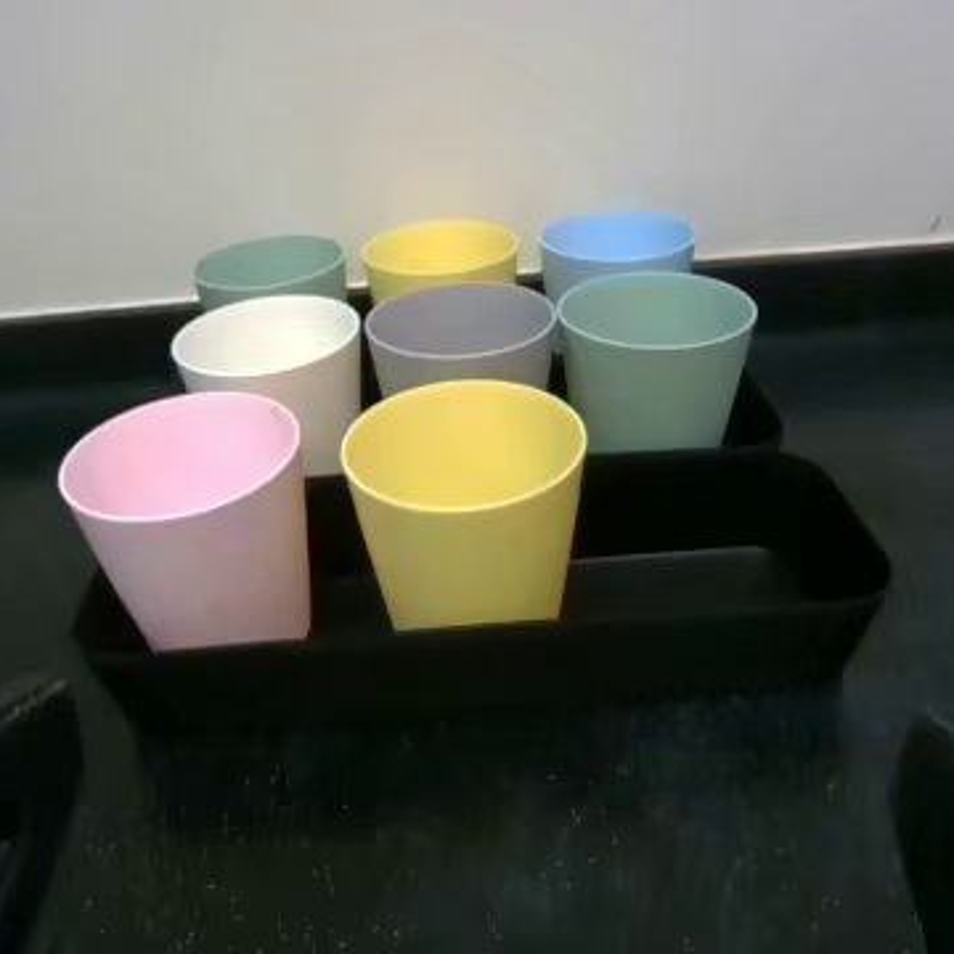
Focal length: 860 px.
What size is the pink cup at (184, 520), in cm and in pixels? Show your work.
True size ≈ 8.0 cm
Endpoints: (174, 398), (196, 648)
Size in pixels = √((196 - 174)² + (648 - 398)²) = 251 px
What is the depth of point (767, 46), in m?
0.428
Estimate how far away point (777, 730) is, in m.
0.267
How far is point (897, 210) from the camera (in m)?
0.475
